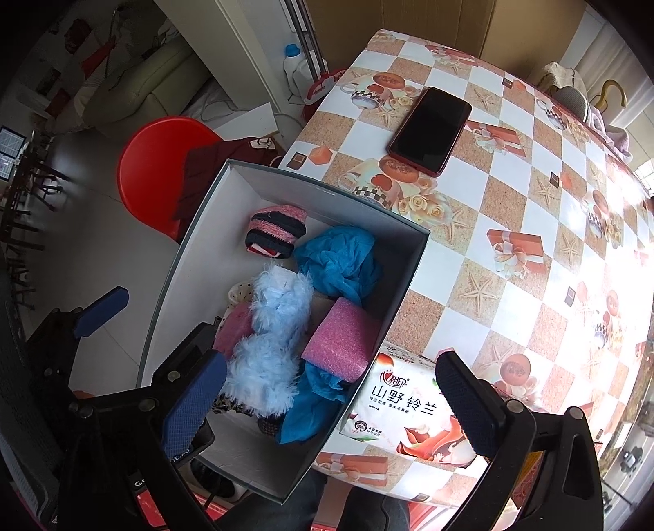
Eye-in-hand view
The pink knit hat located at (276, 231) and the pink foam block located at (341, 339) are 5.3 in apart.
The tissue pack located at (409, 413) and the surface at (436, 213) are 8.7 in apart.
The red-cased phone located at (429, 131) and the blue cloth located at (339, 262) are 9.0 in apart.
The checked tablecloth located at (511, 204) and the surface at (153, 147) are 29.6 in apart.
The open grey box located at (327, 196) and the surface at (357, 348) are 5.2 in apart.
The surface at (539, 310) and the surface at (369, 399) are 9.7 in apart.
